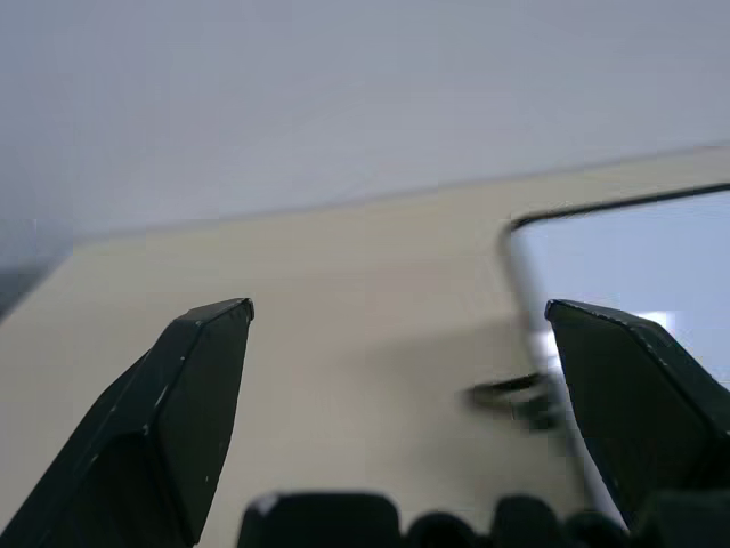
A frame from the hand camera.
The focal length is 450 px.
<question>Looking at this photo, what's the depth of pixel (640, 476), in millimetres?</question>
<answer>Maybe 71 mm.</answer>
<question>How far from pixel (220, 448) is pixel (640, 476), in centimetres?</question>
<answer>It comes to 7.1 cm.</answer>
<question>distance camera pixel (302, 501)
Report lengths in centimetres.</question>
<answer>Roughly 5.1 cm from the viewpoint.</answer>
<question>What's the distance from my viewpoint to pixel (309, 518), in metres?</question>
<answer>0.050 m.</answer>
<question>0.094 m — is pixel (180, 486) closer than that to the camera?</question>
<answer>yes</answer>
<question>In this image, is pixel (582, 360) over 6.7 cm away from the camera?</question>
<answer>yes</answer>
